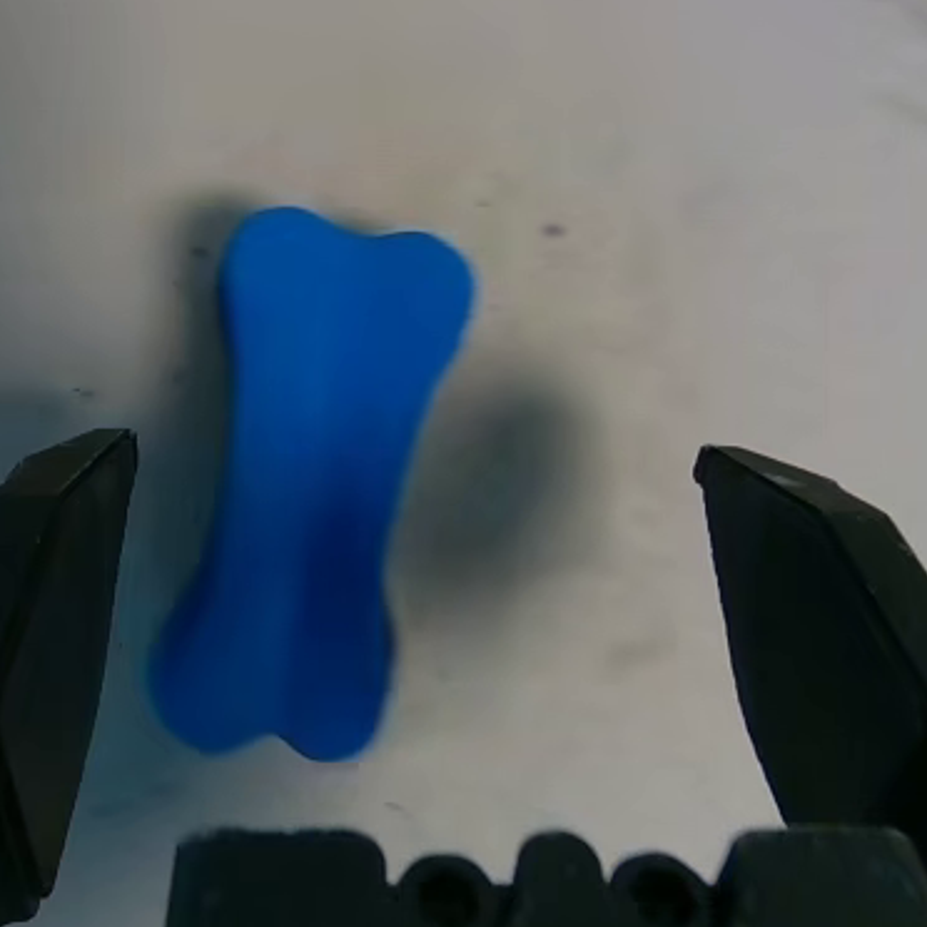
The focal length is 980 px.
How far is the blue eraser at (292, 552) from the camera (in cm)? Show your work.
Physical size ~ 7.1 cm
Endpoints: (255, 737), (357, 229)
Size in pixels = sqrt((357 - 255)**2 + (737 - 229)**2) = 518 px
Depth = focal length * physical size / size in pixels = 980 * 7.1 / 518 = 13.4 cm
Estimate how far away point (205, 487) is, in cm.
14.3
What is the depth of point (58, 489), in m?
0.099
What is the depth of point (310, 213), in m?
0.137
